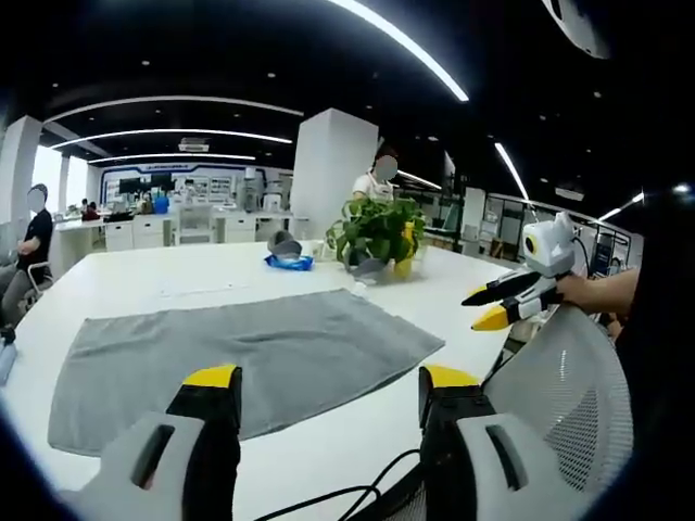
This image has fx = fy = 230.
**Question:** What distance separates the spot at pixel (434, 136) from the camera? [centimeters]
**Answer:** Approx. 364.7 centimeters.

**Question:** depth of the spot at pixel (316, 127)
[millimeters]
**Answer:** Approx. 3506 millimeters.

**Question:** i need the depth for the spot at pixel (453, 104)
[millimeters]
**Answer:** Approx. 2496 millimeters.

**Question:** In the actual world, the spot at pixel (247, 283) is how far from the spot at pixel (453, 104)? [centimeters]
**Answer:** Approx. 364.9 centimeters.

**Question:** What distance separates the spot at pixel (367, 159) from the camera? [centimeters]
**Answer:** Approx. 374.5 centimeters.

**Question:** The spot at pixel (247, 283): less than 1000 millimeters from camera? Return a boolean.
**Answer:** True

